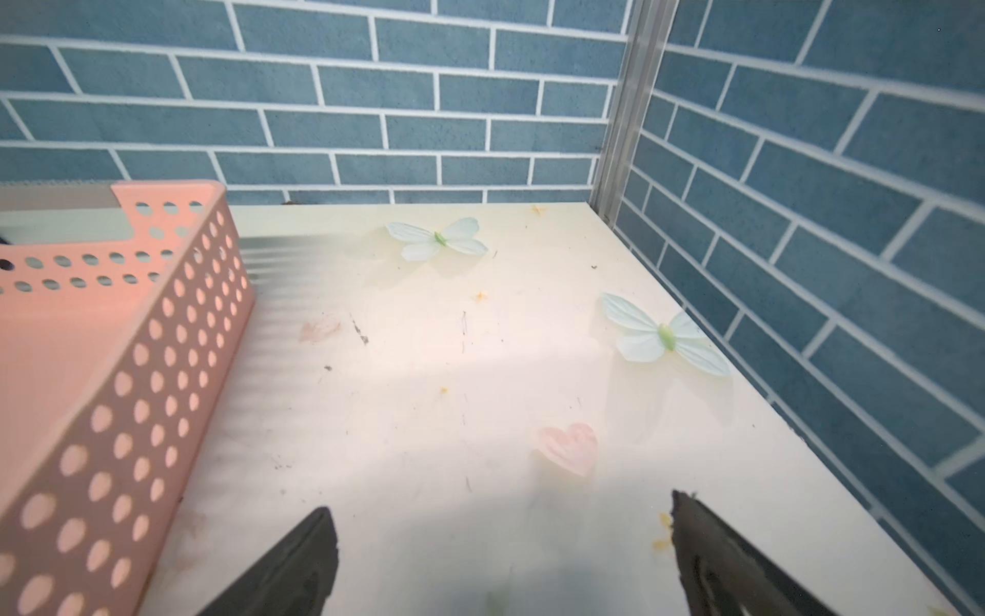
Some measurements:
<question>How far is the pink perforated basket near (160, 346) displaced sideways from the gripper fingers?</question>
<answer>Estimate: 0.156 meters to the left.</answer>
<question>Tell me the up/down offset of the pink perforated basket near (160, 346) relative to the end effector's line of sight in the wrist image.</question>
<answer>Looks like 0.006 meters up.</answer>
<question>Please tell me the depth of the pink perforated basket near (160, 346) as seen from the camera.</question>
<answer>Around 0.159 meters.</answer>
